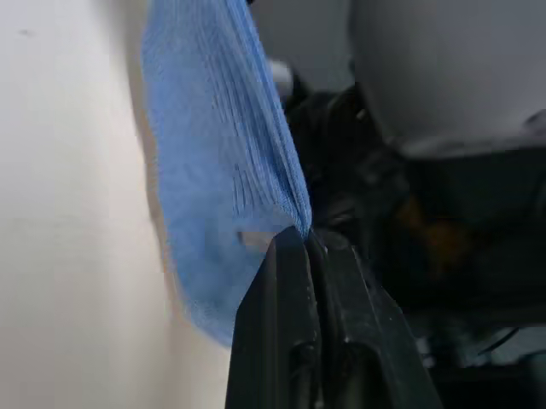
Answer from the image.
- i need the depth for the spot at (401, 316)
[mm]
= 64
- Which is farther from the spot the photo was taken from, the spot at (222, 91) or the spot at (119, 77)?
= spot at (119, 77)
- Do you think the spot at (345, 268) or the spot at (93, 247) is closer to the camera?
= spot at (345, 268)
